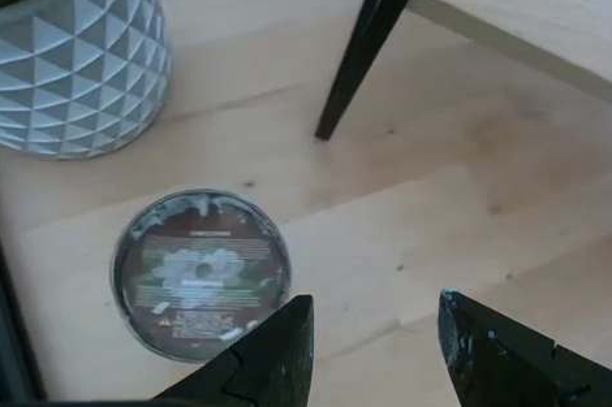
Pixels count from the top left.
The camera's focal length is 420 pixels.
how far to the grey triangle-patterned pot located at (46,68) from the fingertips 17.0 cm
